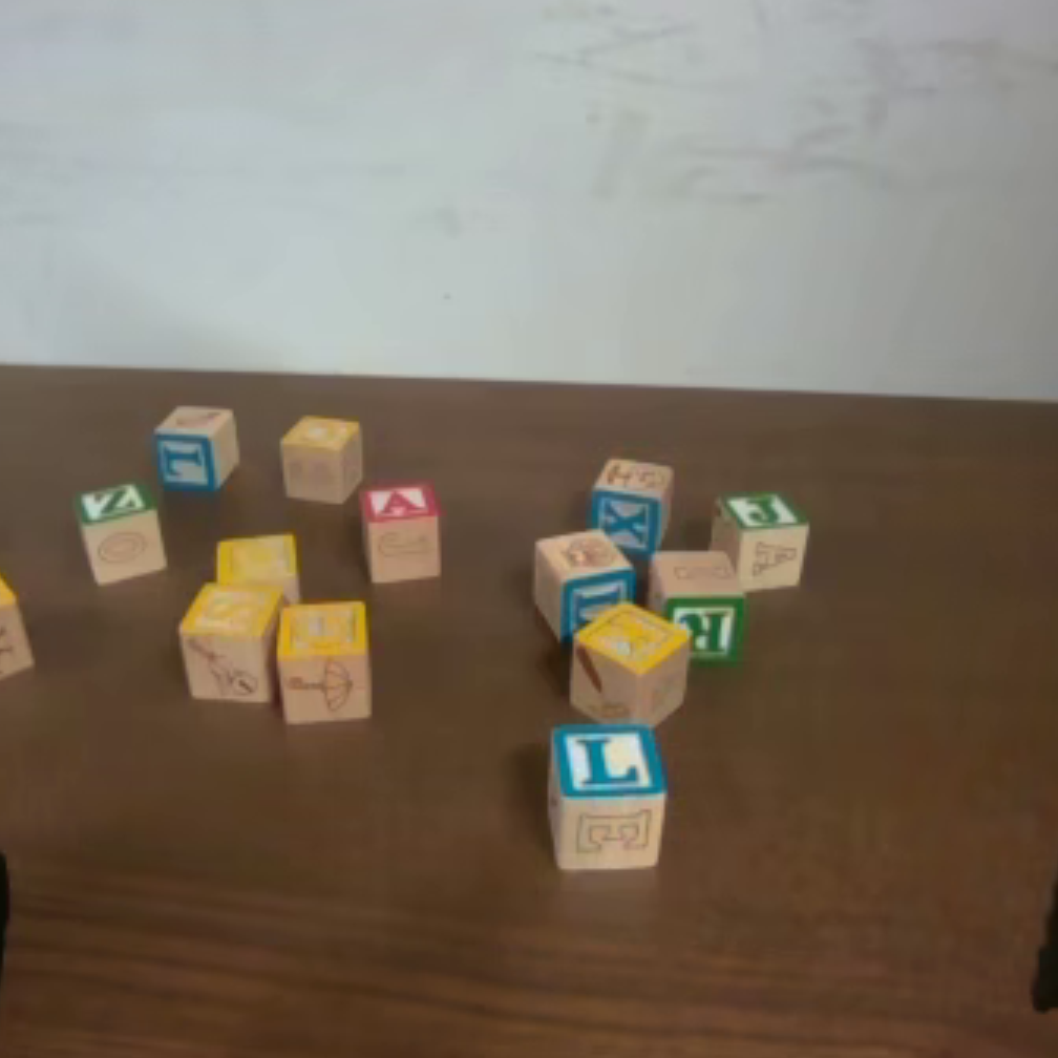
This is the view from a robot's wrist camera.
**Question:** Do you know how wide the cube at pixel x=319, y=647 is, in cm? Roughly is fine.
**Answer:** about 3 cm

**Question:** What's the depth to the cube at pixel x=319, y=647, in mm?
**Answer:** about 355 mm

